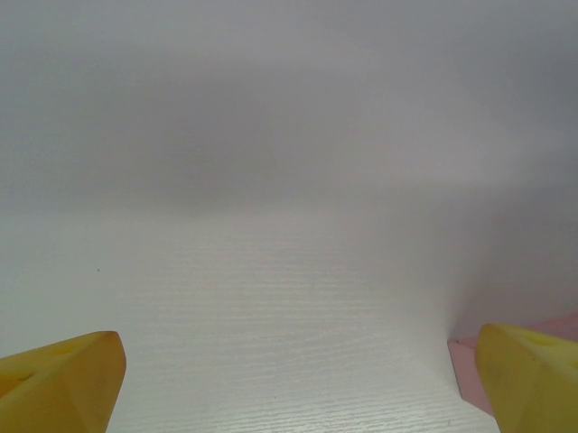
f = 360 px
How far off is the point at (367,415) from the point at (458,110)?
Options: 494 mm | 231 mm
231 mm
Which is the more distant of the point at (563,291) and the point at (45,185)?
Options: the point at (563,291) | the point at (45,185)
the point at (563,291)
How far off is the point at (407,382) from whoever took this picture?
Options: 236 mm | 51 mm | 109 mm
236 mm
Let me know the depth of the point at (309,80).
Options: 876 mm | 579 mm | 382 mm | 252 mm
252 mm
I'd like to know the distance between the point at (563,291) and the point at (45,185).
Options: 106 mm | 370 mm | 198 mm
370 mm
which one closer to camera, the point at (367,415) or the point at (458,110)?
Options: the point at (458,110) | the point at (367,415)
the point at (367,415)
